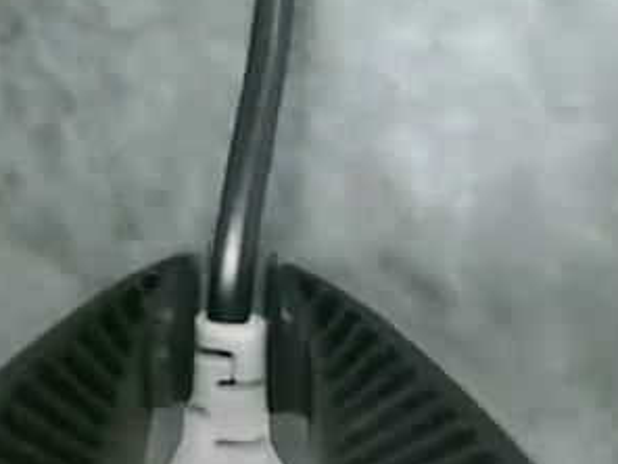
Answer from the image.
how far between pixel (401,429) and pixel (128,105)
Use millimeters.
62 mm
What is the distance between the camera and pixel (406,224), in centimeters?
14 cm
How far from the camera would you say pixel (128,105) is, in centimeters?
13 cm
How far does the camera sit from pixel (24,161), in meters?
0.13 m
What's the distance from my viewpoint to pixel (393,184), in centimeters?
14 cm
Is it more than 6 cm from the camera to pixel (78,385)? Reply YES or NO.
YES
